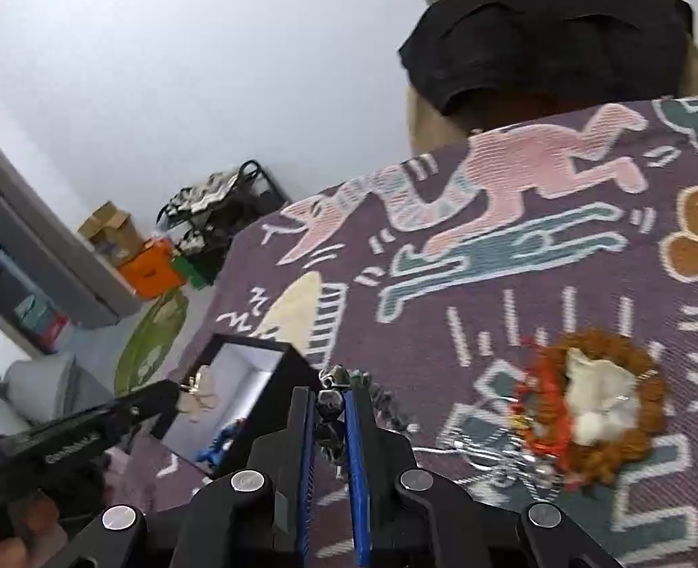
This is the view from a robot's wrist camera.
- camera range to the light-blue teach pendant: not visible
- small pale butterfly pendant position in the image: (x=202, y=402)
